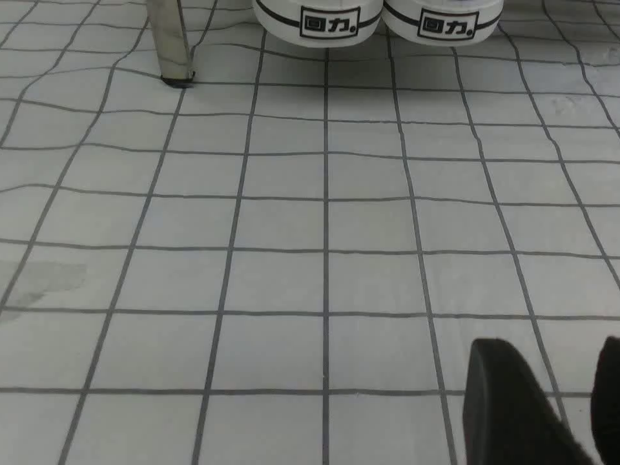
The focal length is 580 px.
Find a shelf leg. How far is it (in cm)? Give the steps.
Position in the image: (169, 39)
Endpoints: (154, 44), (185, 38)
Apparent span = √((185 - 154)² + (44 - 38)²) = 32 px
True span ≈ 2.0 cm
Depth = focal length · true span / apparent span = 580 · 2.0 / 32 = 36.2 cm
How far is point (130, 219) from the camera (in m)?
0.302
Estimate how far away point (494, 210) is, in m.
0.319
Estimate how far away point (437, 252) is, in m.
0.295
